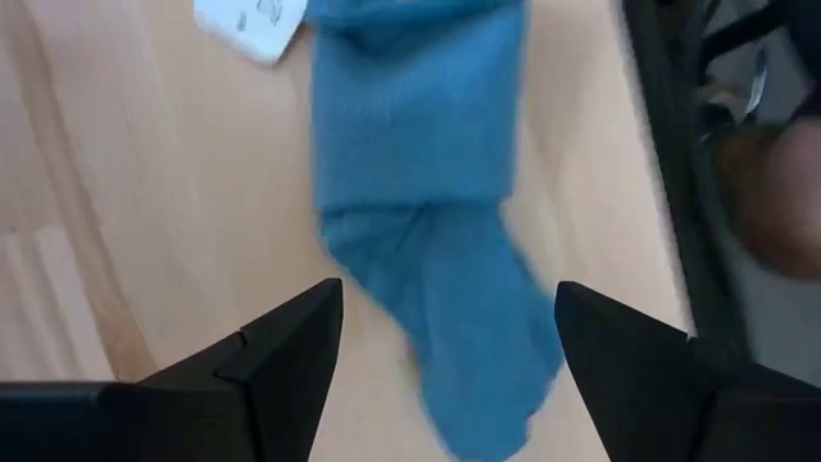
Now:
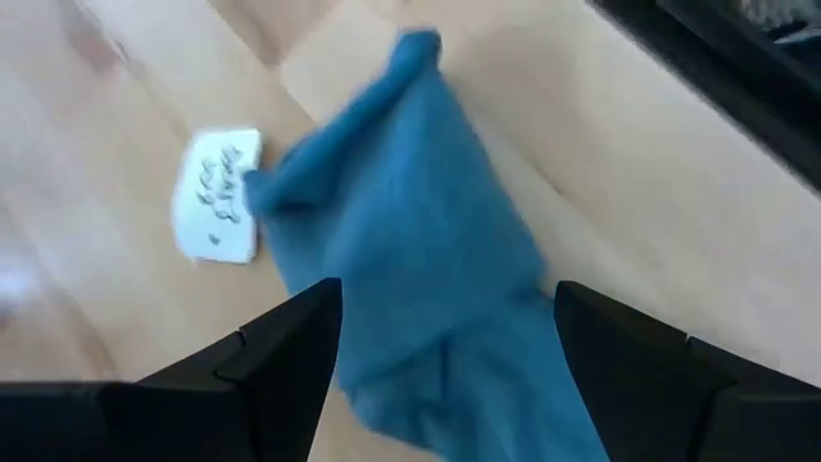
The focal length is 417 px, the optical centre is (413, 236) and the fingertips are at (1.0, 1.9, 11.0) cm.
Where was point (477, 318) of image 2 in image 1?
[451, 203]
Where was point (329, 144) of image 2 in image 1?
[421, 10]
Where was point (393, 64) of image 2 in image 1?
out of view
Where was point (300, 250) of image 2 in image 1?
[344, 83]
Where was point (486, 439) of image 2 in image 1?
[412, 296]
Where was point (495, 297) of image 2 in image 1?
[470, 196]
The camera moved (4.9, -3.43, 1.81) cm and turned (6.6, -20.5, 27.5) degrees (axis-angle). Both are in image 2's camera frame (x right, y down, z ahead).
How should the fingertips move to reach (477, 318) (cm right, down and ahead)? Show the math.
Match in image 1: (451, 203)
Lens distortion: small
Without the rotation = (451, 203) rotated by (-6.6, 20.5, -27.5) degrees = (596, 196)
Disparity in y = 196 - 318 = -122 px
Pixels from centre = 196 - 236 = -40 px
Depth = (focal length · move down - pixels from centre · move ahead) / disparity = (417 · (-3.43) - (-40) · 1.81) / (-122) = (-1430.31 - (-72.4)) / (-122) = -1357.91 / (-122) = 11.1 cm
Right of the camera = (x - centre x) · depth / focal length = (477 - 413) · 11.1 / 417 = 1.7 cm
Down from the camera = (y - centre y) · depth / focal length = (318 - 236) · 11.1 / 417 = 2.2 cm
Offset = (right, down, depth) - fingertips = (1.7, 2.2, 11.1) - (1.0, 1.9, 11.0) = (0.7, 0.3, 0.1) cm
Between the fingers? yes
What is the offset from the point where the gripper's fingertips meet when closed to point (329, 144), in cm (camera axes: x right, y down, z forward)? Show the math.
Match in image 1: (421, 10)
Lens distortion: small
Without the rotation = (421, 10) rotated by (-6.6, 20.5, -27.5) degrees = (472, 49)
Disparity in x = 472 - 329 = 143 px
Pixels from centre = 472 - 413 = 59 px
Depth = (focal length · move right - pixels from centre · move ahead) / disparity = (417 · 4.9 - 59 · 1.81) / 143 = (2043.3 - 106.79) / 143 = 1936.51 / 143 = 13.5 cm
Right of the camera = (x - centre x) · depth / focal length = (329 - 413) · 13.5 / 417 = -2.7 cm
Down from the camera = (y - centre y) · depth / focal length = (144 - 236) · 13.5 / 417 = -3.0 cm
Offset = (right, down, depth) - fingertips = (-2.7, -3.0, 13.5) - (1.0, 1.9, 11.0) = (-3.7, -4.9, 2.5) cm
Between the fingers? no
